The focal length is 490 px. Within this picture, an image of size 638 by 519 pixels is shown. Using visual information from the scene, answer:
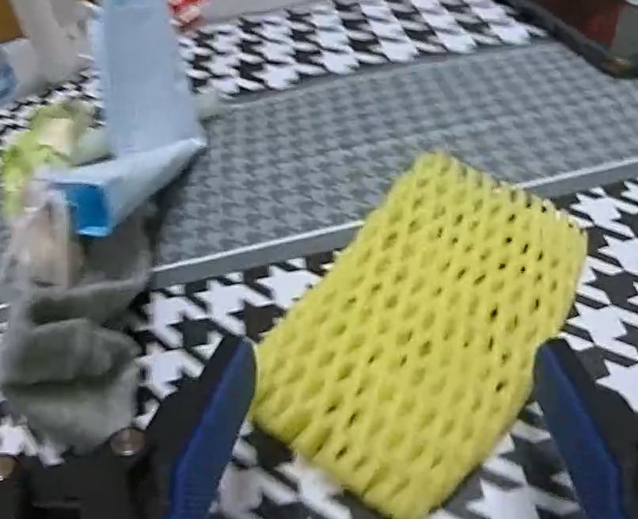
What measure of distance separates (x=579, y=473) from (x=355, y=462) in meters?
0.060

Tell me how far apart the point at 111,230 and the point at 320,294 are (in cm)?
8.1

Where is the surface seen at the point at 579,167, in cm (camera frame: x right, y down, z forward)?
(10.8, -3.7, 17.8)

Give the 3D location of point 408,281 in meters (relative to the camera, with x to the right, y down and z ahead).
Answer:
(0.028, 0.007, 0.148)

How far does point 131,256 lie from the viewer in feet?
0.607

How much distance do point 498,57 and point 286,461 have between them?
23.0 centimetres

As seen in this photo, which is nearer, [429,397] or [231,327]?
[429,397]

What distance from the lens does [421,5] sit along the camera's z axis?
0.300m

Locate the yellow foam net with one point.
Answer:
(424,343)

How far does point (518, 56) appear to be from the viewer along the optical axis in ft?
0.780

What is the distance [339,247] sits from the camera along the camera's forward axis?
0.179 metres

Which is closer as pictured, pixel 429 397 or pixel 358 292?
pixel 429 397

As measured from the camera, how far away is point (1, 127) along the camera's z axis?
0.328 m

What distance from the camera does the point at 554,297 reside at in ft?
0.455

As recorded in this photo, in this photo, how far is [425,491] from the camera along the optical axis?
0.113 metres

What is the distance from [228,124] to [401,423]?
7.06 inches

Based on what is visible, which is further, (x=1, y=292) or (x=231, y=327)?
(x=1, y=292)

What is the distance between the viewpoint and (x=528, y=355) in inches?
5.12
